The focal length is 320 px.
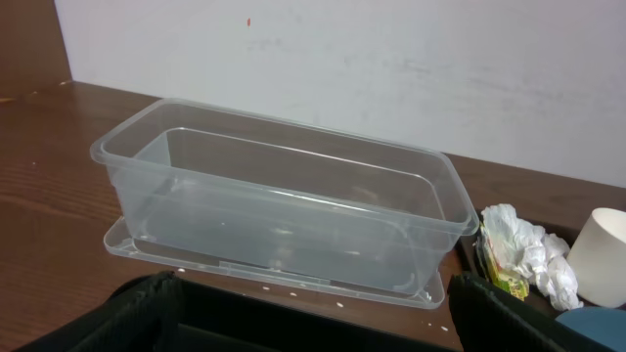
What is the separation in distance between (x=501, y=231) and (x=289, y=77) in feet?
1.405

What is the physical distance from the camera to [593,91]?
544 mm

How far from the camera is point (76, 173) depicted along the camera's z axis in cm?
38.8

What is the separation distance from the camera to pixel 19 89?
1.787 feet

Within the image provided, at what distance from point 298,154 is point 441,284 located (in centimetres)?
20.4

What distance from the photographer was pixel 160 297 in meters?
0.085

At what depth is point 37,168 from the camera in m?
0.383

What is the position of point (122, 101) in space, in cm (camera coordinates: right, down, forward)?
(-36.2, -14.3, 59.4)

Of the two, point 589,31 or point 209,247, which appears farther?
point 589,31

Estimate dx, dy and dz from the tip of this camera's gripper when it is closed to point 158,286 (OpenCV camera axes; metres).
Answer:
(-0.041, -0.004, -0.010)

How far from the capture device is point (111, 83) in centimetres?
64.0

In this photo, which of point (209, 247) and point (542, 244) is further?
point (542, 244)

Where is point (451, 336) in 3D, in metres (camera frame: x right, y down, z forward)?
(0.120, 0.140, 0.276)

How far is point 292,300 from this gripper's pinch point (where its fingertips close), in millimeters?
205

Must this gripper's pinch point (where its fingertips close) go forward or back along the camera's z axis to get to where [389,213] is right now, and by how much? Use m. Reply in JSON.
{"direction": "forward", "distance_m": 0.156}

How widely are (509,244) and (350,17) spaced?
419mm

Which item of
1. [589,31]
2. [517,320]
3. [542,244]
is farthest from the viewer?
[589,31]

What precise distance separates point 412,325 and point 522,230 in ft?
0.675

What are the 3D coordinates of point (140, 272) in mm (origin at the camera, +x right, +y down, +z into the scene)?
(-157, 85, 282)

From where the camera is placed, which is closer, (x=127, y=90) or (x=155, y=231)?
(x=155, y=231)

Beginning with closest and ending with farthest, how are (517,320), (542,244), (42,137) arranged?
(517,320) < (542,244) < (42,137)

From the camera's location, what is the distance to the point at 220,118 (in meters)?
0.355

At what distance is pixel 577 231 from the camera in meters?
0.443

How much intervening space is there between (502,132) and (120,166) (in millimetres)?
621

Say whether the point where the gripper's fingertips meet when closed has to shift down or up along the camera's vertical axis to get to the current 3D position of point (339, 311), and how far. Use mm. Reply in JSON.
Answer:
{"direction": "down", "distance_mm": 86}

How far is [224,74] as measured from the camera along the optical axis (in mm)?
605

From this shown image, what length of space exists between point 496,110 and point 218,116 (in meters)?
0.498
